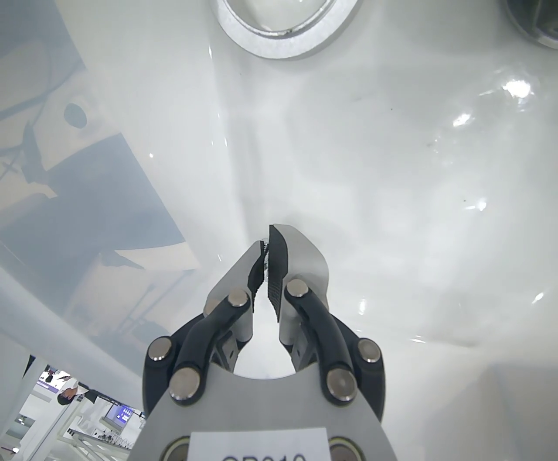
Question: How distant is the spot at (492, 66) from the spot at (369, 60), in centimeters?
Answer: 4.0 cm

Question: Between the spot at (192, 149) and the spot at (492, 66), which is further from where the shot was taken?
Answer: The spot at (192, 149)

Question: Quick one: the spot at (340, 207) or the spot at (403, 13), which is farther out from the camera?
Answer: The spot at (340, 207)

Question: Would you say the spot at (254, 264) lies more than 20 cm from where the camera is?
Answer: No

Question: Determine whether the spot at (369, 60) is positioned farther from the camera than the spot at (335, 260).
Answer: No

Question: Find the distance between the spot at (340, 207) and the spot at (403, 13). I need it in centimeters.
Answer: 7.7 cm

